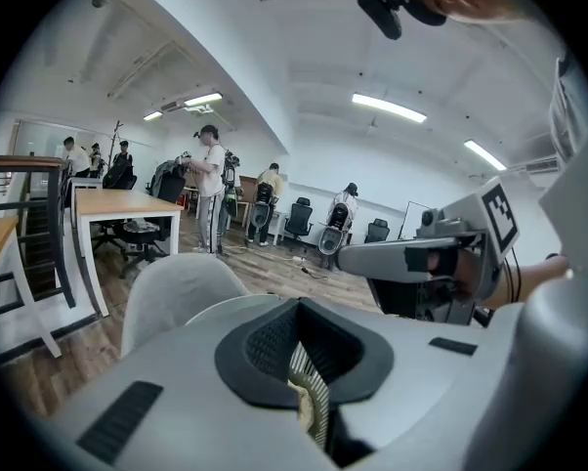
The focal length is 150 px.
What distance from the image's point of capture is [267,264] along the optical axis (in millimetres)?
2027

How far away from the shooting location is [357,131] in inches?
108.14

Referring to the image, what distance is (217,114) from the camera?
2618mm

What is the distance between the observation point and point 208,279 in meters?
0.352

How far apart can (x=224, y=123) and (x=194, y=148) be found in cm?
119.7

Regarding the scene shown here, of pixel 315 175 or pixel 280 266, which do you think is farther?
pixel 315 175

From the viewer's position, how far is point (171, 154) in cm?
378.6

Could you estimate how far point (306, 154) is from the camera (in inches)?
121.97

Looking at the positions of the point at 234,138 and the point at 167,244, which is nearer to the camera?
the point at 167,244

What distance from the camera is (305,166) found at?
3153 millimetres

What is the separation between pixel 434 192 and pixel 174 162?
15.742ft

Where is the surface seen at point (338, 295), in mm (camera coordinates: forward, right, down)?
(1664, 530, 727)

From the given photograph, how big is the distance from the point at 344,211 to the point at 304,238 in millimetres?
1452

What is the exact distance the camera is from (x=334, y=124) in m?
2.806

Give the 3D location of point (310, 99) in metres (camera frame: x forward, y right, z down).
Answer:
(2.327, 0.311, -2.778)

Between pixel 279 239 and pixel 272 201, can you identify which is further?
pixel 279 239

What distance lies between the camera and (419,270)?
9.6cm

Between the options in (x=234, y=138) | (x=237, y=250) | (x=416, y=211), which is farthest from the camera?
(x=234, y=138)

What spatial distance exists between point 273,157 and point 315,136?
110.3 cm

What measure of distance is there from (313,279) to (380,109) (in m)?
3.322

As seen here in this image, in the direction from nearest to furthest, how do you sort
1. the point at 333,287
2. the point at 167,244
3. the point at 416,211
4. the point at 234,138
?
the point at 167,244
the point at 333,287
the point at 416,211
the point at 234,138

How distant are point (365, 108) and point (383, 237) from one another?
2.706 metres

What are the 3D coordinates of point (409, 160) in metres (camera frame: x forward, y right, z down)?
(2.601, 2.641, -1.701)
